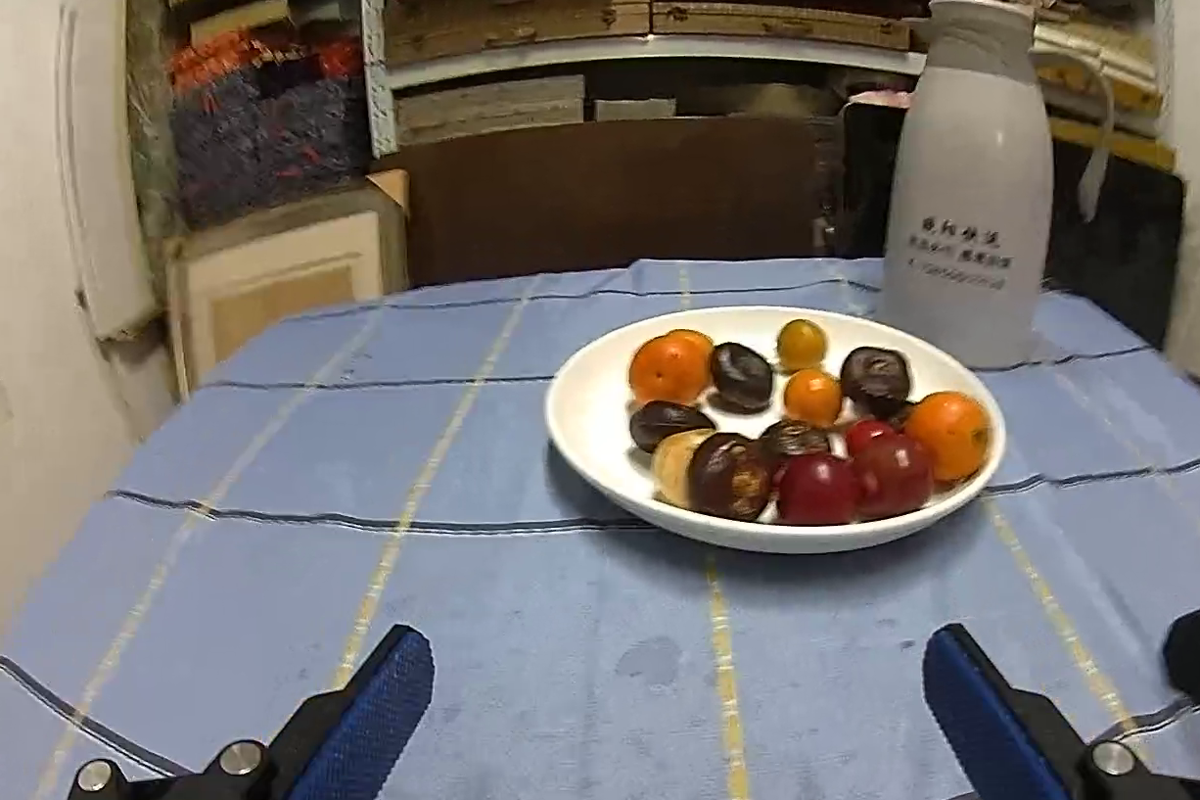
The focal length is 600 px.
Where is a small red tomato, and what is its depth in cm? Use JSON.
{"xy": [818, 489], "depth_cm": 25.1}
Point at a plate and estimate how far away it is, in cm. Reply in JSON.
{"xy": [584, 405], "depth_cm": 34.9}
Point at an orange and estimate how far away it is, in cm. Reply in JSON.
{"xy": [948, 423], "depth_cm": 27.0}
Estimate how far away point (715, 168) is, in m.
1.085
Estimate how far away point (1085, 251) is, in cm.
133.7
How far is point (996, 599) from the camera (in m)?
0.243
